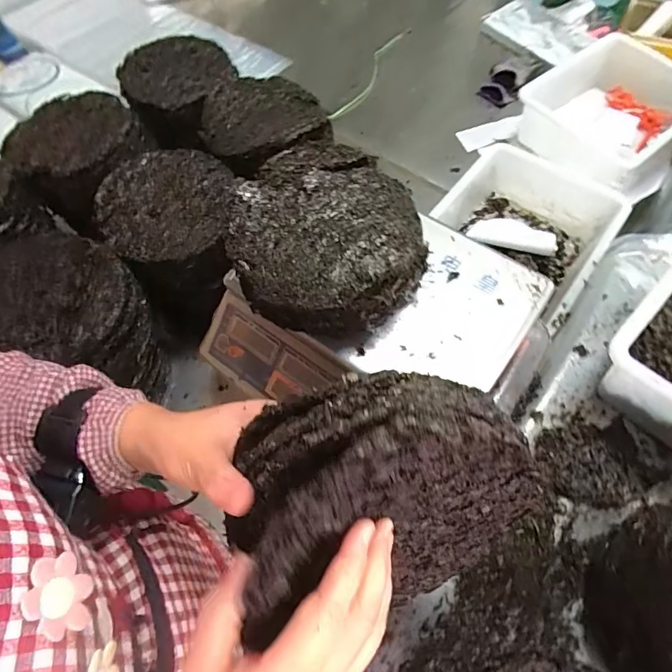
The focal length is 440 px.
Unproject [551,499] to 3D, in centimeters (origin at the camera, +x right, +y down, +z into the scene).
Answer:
(24.9, 18.9, 49.9)

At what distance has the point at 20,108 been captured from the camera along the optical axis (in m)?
1.112

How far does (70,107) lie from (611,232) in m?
0.950

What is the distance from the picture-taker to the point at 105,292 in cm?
58.1

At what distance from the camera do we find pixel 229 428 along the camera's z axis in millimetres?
302

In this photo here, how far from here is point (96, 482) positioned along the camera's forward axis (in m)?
0.323

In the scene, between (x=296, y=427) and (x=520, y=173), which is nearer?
(x=296, y=427)

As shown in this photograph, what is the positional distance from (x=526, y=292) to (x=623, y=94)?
3.026 ft

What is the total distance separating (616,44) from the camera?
1046 mm

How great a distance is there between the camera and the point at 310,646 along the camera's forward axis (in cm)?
20.6

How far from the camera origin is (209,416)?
1.034 feet

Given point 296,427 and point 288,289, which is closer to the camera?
point 296,427

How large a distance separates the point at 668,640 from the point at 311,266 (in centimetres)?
43.7

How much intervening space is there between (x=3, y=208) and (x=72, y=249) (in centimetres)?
14.3

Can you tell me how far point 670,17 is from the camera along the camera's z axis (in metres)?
1.107

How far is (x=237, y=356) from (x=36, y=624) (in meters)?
0.376

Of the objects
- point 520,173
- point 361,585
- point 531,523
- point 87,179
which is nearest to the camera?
point 361,585

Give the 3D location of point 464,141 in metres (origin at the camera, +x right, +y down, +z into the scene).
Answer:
(0.315, -0.472, 1.083)

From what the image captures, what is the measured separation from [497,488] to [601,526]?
309 millimetres

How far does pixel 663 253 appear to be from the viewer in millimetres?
677

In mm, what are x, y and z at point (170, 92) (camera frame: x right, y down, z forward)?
(-309, -453, 846)

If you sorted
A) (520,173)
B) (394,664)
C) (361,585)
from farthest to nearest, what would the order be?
(520,173) → (394,664) → (361,585)

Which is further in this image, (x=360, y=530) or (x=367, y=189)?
(x=367, y=189)
